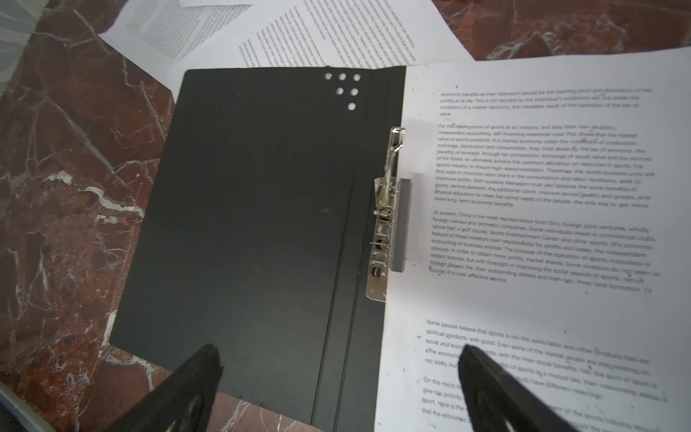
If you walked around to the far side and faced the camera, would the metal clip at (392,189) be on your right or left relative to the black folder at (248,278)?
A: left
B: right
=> A
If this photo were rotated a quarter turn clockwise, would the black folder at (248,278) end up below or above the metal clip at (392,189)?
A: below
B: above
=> B
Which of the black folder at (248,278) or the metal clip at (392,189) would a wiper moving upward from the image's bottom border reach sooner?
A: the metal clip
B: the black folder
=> B
